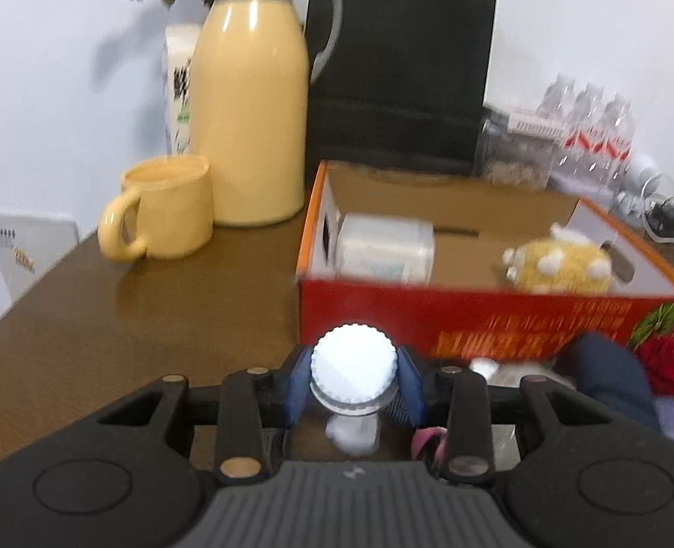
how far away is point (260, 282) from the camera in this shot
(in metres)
Approx. 0.334 m.
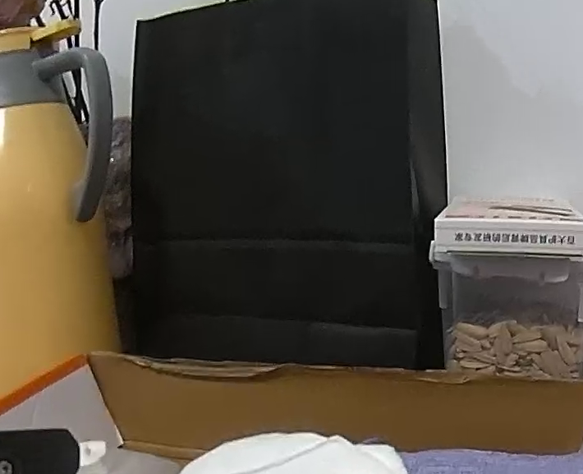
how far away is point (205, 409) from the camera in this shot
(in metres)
Approx. 0.362 m.
